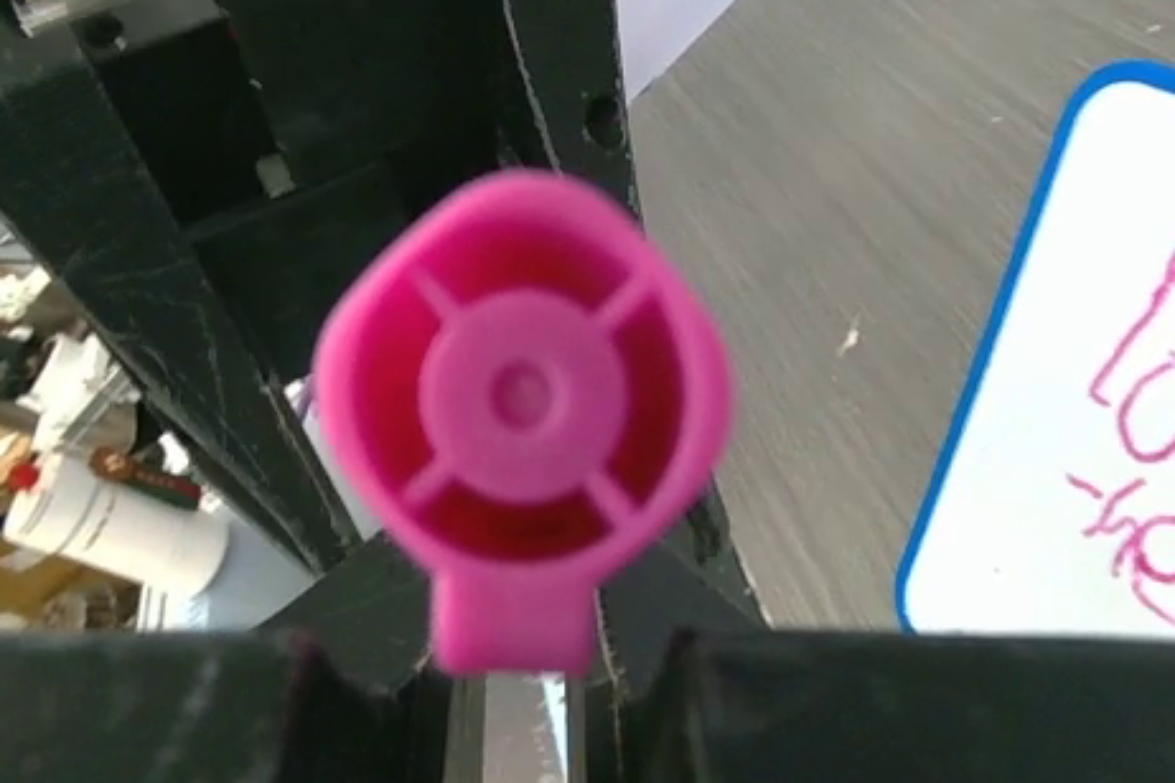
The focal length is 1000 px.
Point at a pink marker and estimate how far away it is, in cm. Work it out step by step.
Location: (525, 374)
Endpoints: (372, 506), (715, 332)
Size in the image = √((715 - 372)² + (506 - 332)²) = 385 px
Physical size ≈ 2.4 cm
Distance from the camera = focal length × physical size / size in the image = 1000 × 2.4 / 385 = 6.2 cm
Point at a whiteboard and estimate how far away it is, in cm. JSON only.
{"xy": [1145, 476], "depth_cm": 26.0}
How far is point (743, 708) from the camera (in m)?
0.034
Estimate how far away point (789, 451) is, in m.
0.476
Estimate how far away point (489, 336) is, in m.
0.062
